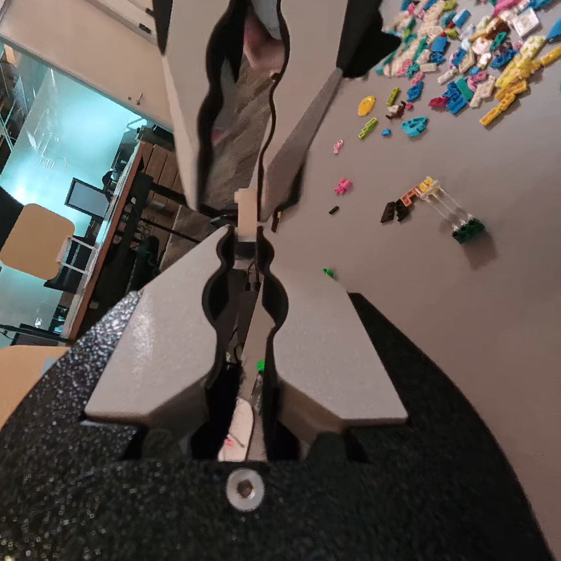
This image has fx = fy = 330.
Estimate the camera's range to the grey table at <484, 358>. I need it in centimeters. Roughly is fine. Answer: 30 cm
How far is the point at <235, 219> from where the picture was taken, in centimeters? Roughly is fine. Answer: 58 cm
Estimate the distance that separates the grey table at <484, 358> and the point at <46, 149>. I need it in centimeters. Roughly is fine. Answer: 422 cm
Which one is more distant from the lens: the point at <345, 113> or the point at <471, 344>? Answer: the point at <345, 113>
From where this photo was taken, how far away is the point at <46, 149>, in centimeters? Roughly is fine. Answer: 317 cm
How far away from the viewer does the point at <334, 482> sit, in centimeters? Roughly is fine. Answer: 5 cm
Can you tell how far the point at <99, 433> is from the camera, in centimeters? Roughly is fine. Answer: 6 cm
